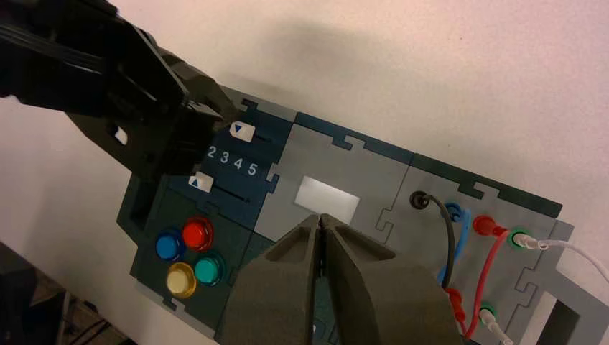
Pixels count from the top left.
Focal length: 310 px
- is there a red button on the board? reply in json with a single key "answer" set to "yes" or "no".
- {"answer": "yes"}
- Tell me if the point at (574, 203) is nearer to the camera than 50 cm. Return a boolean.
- True
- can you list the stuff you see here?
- a dark gripper, a grey and dark task board, round coloured buttons, two sliders, a small blank screen, and several cables with plugs.
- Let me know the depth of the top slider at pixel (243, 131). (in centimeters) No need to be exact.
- Roughly 27 cm.
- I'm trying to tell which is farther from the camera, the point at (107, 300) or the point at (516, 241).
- The point at (107, 300).
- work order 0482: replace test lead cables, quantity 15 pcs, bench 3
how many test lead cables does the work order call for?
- 15 pcs
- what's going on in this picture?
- a robot gripper is hovering over a puzzle-like task board with buttons, sliders and plugged-in cables on a pale surface.
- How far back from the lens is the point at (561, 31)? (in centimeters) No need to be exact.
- Roughly 27 cm.
